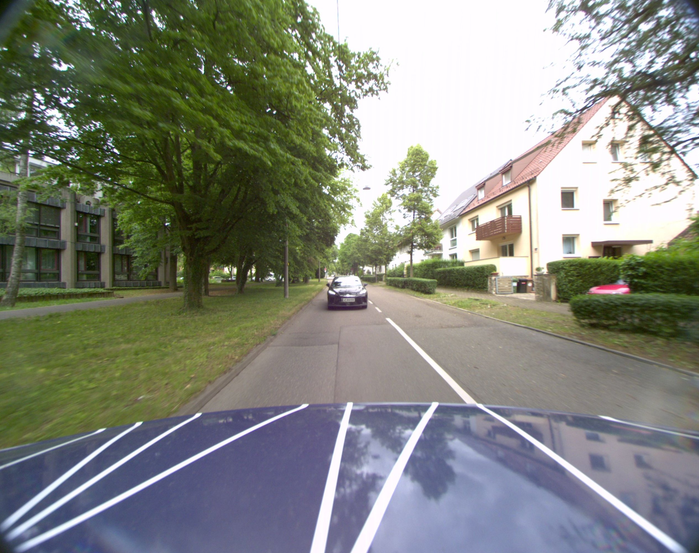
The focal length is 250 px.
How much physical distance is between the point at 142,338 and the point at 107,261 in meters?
21.7

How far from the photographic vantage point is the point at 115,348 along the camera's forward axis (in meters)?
5.95

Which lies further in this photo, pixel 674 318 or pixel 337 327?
pixel 337 327

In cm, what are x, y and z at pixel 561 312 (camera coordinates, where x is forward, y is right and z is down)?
(908, 771, 130)

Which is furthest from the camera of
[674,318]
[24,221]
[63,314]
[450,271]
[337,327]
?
[450,271]

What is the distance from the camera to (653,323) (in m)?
4.70

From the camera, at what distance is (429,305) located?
496 inches

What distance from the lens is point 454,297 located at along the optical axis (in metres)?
15.1

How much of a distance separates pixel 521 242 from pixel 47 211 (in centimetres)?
3373

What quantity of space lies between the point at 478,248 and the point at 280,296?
673 inches

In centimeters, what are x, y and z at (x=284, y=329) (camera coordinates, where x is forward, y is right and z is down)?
(762, -194, 159)

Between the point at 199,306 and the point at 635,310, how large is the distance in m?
13.2

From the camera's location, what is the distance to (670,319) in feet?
14.6

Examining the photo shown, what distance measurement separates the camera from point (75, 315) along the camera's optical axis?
10.4m

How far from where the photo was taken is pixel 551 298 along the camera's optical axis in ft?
36.6

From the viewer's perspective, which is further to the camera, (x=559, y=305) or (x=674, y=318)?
(x=559, y=305)

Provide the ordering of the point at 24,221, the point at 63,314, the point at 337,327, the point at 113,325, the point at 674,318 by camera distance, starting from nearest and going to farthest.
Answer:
the point at 674,318 → the point at 337,327 → the point at 113,325 → the point at 63,314 → the point at 24,221

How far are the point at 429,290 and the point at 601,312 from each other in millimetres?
10839

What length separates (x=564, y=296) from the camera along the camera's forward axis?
36.2 feet

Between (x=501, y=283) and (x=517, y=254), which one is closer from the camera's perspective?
(x=501, y=283)

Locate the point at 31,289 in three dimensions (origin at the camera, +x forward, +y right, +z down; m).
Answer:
(17.68, -22.07, 0.90)

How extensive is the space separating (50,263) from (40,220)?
314 cm

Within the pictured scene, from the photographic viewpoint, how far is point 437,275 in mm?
23353
